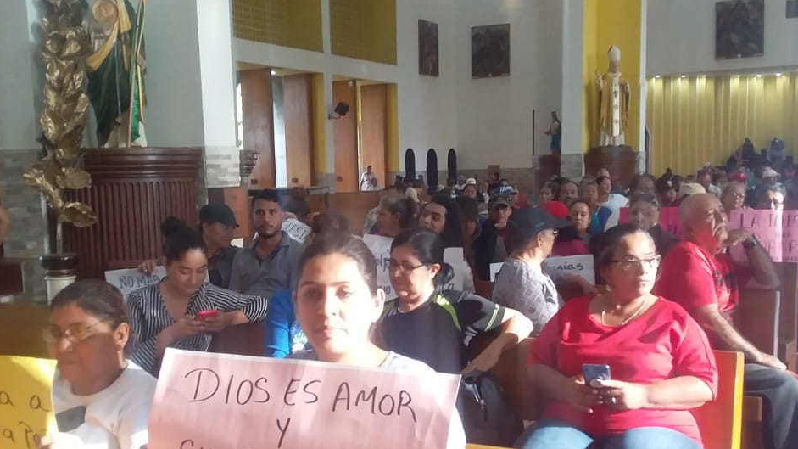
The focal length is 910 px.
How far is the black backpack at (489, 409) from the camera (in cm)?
319.1
